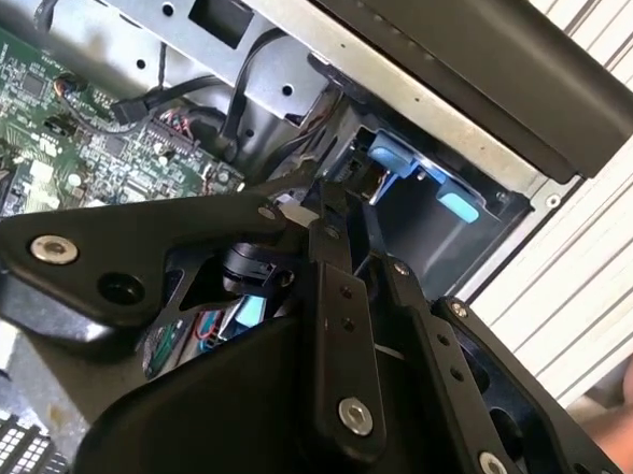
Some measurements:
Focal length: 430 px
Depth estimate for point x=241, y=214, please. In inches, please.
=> roughly 4.0 inches
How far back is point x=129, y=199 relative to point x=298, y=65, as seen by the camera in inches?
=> roughly 4.4 inches
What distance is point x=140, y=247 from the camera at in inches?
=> roughly 3.1 inches
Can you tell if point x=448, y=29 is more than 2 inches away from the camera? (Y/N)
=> Y
